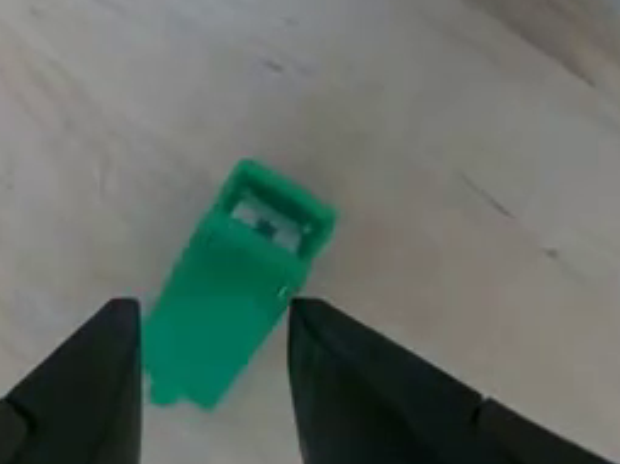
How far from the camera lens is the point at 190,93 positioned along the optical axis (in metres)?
0.12

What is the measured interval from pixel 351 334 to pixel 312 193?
1.38 inches

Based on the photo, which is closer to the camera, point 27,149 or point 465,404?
point 465,404

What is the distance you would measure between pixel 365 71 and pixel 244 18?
20 millimetres

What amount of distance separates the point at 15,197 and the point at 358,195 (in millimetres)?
57

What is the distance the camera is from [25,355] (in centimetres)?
13.2

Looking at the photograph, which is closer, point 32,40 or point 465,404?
point 465,404

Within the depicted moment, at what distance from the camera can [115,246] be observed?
5.04 inches

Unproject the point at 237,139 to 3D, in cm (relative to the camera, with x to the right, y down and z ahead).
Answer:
(-1.2, -1.5, 12.5)

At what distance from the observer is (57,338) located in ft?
0.43

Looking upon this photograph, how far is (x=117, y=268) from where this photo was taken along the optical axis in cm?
12.9

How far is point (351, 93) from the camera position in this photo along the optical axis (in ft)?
0.40

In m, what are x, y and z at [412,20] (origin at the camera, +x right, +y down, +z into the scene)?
(0.015, -0.032, 0.121)

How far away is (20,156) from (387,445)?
0.08 metres

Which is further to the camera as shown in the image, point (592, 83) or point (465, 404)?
point (592, 83)

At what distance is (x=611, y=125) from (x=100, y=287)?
0.08m

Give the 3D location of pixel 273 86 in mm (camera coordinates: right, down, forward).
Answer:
(-6, -23, 123)

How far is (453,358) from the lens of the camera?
0.423ft

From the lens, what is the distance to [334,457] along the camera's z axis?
0.301 ft

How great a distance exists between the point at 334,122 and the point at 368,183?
0.01 metres

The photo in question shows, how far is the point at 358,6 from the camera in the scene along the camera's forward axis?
0.397ft
